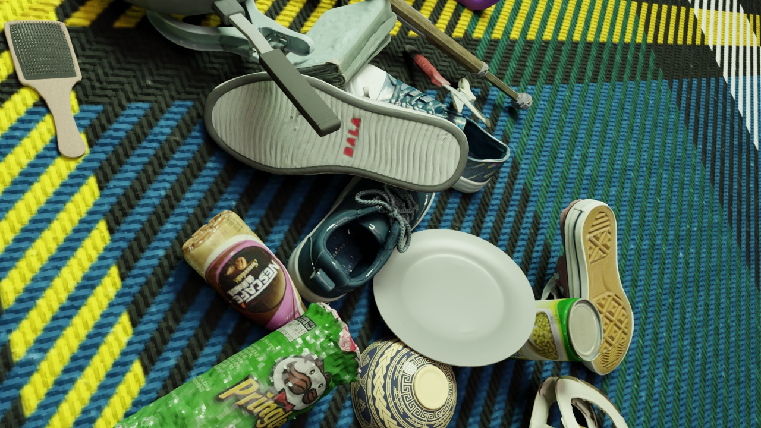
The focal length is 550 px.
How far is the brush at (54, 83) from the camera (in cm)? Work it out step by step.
Edges: (33, 20), (74, 158)
Physical size across the view ≈ 12.8 cm
Size in the image = sqrt((74 - 33)^2 + (158 - 20)^2) = 144 px
Distance = focal length * physical size / size in the image = 550 * 12.8 / 144 = 48.9 cm
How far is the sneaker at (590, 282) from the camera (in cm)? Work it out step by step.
Edges: (571, 201), (602, 374)
Physical size across the view ≈ 22.8 cm
Size in the image = sqrt((602 - 571)^2 + (374 - 201)^2) = 176 px
Distance = focal length * physical size / size in the image = 550 * 22.8 / 176 = 71.2 cm
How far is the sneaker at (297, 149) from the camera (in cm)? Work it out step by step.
Edges: (204, 114), (468, 146)
Physical size across the view ≈ 27.6 cm
Size in the image = sqrt((468 - 204)^2 + (146 - 114)^2) = 266 px
Distance = focal length * physical size / size in the image = 550 * 27.6 / 266 = 57.1 cm
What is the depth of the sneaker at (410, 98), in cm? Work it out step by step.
Edges: (366, 65), (491, 177)
Physical size across the view ≈ 20.3 cm
Size in the image = sqrt((491 - 366)^2 + (177 - 65)^2) = 168 px
Distance = focal length * physical size / size in the image = 550 * 20.3 / 168 = 66.5 cm
